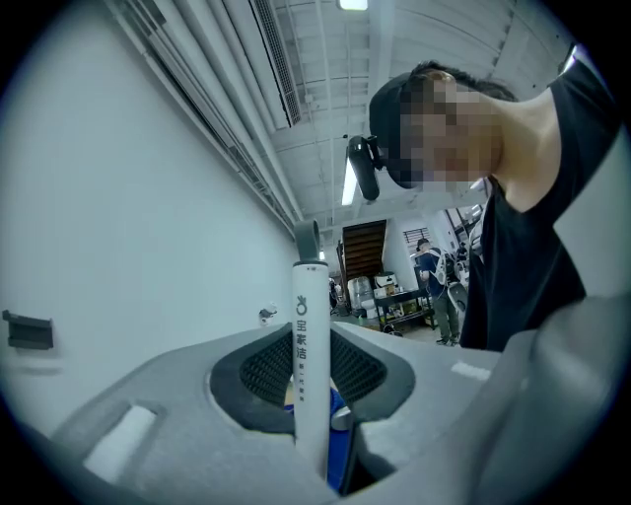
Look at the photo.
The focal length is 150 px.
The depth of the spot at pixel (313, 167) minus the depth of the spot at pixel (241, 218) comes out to 1.6 ft.
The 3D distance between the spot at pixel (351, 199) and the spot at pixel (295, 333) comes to 8.4 ft.
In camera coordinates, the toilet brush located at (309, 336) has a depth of 0.3 ft.
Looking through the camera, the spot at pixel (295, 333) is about 0.3 ft away.
